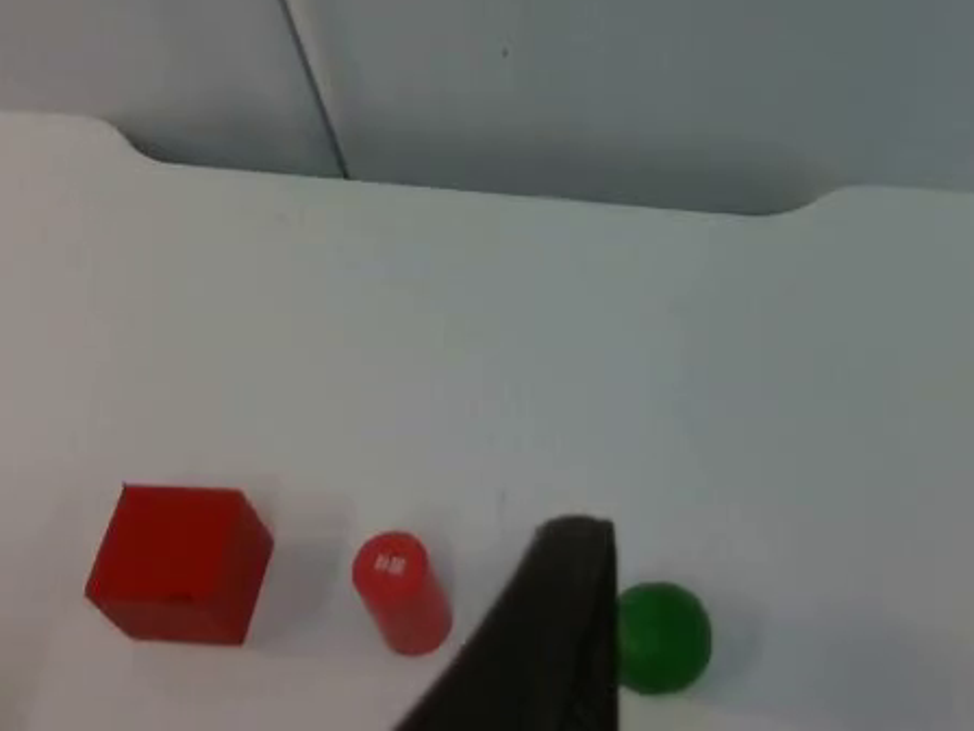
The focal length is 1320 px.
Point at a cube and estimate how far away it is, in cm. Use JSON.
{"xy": [181, 564], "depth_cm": 52.5}
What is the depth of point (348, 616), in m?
0.56
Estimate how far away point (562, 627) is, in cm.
9.3
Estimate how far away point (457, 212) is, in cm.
70.5
